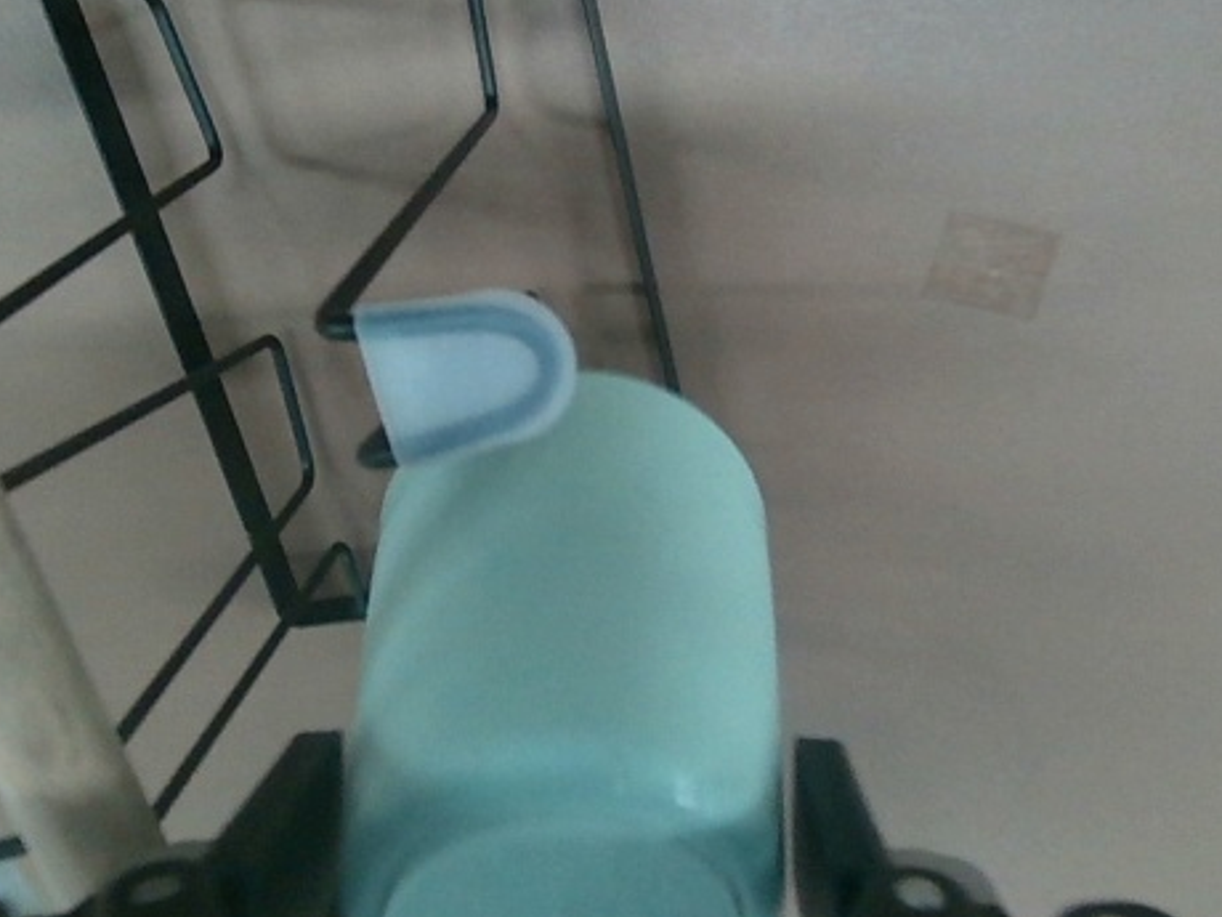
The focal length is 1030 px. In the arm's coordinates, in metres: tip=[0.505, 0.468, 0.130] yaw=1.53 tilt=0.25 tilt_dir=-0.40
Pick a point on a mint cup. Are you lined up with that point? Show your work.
Mint cup: at (559, 700)
Spot straight below the gripper: (576, 782)
Gap right in the picture ≈ 0.004 m
Gap up in the picture ≈ 0.035 m
Picture right, in the arm's axes = (cos(yaw), sin(yaw)) = (cos(1.53), sin(1.53)) = (0.041, 0.999)
Picture up, in the arm's axes = (-sin(yaw), cos(yaw)) = (-0.999, 0.041)
Move = gap right × picture right + gap up × picture up = 0.004 × (0.041, 0.999) + 0.035 × (-0.999, 0.041) = (-0.035, 0.005) m
Target = tip + move = (0.505, 0.468) + (-0.035, 0.005) = (0.470, 0.473) m
Length of the move = √((-0.035)² + 0.005²) = 0.035 m
Lined up (within 0.02 m)? 0.035 ≥ 0.02, so no
